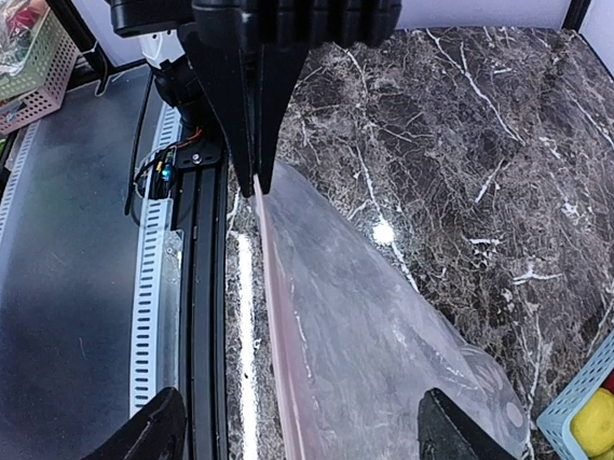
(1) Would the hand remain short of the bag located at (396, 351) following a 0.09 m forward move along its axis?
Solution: yes
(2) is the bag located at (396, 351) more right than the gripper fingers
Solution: yes
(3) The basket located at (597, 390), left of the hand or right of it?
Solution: right
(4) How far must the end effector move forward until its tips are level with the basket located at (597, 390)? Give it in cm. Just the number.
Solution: 10.1
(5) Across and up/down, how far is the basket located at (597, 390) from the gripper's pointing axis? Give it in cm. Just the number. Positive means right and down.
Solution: 29.5, 17.6
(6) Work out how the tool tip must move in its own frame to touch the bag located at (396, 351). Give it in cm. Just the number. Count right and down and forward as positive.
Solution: 10.0, 19.5, 21.1
